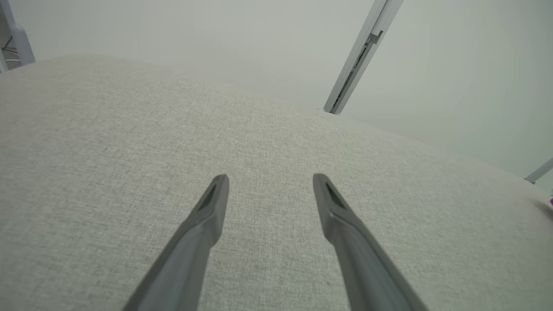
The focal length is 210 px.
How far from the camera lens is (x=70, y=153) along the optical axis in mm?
157

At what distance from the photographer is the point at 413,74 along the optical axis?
650 millimetres

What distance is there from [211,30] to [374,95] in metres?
0.55

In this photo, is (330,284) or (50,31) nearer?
(330,284)

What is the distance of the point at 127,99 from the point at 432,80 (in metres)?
0.81

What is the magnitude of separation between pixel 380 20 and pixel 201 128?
0.62m

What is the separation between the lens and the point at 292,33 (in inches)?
23.36

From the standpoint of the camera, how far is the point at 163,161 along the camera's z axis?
17.5 cm

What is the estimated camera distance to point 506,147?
808mm

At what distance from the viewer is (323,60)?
0.64 meters

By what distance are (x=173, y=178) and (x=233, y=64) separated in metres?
0.59

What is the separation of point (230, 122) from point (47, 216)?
175 mm

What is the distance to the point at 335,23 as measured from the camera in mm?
574

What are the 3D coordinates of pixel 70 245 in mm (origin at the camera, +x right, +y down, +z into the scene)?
(-116, 46, 113)

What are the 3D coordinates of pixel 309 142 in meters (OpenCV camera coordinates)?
(0.041, -0.028, 0.262)

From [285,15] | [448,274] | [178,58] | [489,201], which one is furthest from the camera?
[178,58]

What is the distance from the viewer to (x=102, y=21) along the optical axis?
1.893ft

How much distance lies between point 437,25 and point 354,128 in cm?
49.9

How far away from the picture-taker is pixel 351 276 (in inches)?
2.49

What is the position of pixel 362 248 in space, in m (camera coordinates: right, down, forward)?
(0.027, 0.026, 0.065)

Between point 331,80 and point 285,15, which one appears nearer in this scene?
point 285,15

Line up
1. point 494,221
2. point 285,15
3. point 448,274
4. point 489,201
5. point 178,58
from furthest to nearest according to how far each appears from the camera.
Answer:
point 178,58
point 285,15
point 489,201
point 494,221
point 448,274
